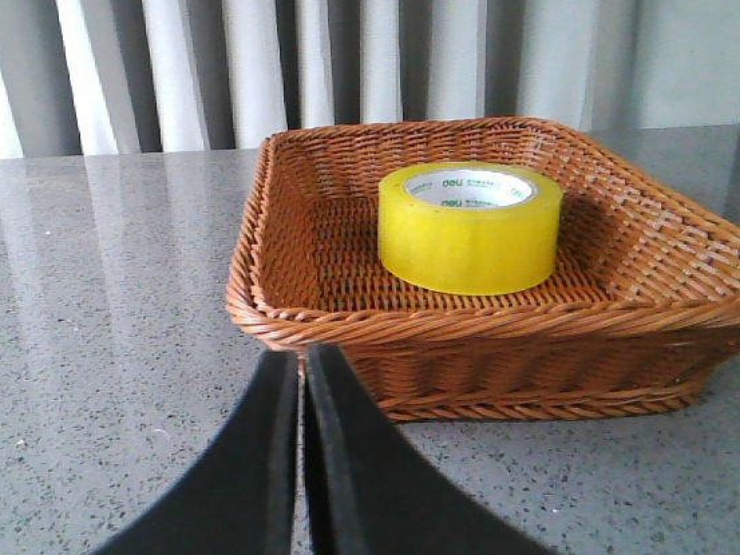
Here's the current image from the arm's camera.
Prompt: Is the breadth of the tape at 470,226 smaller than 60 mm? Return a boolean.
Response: False

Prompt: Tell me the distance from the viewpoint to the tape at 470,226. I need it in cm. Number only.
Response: 37.1

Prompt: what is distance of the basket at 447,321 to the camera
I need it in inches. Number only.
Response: 9.9

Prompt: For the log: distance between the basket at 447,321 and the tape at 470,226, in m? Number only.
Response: 0.130

